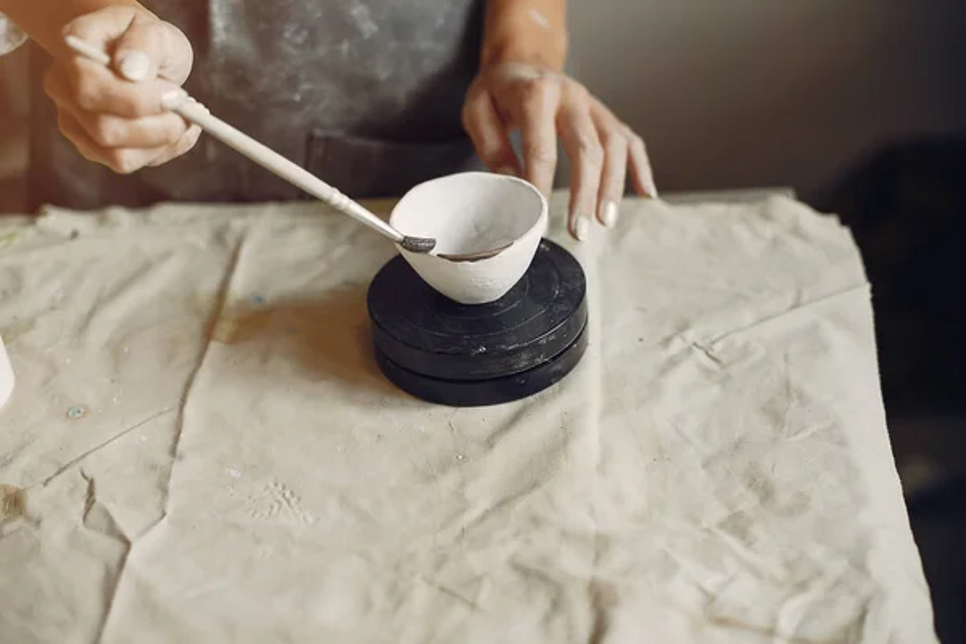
Give me the depth of the unfired clay bowl at pixel (x=472, y=232). In cm, please. Number only. 102.8
I want to know how far the surface at (x=231, y=292) is from the camera. In cm, please. Number only. 107.9
Can you tell how far the stacked black disc is from the camera (cm)? Number only. 96.2
